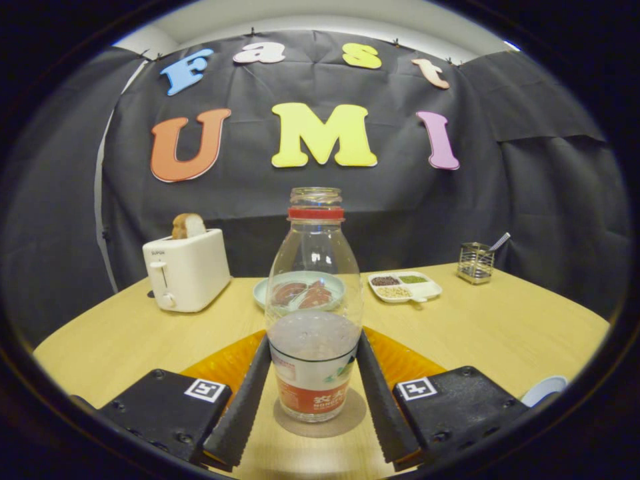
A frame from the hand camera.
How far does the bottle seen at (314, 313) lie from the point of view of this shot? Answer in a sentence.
Along the camera's viewing axis, the bottle seen at (314, 313) is 0.099m out.
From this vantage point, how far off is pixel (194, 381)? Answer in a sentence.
The range from the camera to pixel (194, 381) is 0.060m.
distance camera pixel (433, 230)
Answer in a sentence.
In this image, the depth of pixel (433, 230) is roughly 0.722m.
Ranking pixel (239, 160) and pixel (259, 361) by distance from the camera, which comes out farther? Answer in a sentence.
Of the two, pixel (239, 160) and pixel (259, 361), the farther is pixel (239, 160).
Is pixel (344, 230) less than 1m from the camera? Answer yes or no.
yes
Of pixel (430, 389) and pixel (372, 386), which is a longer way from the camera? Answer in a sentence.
Of pixel (430, 389) and pixel (372, 386), the one farther from the camera is pixel (372, 386).
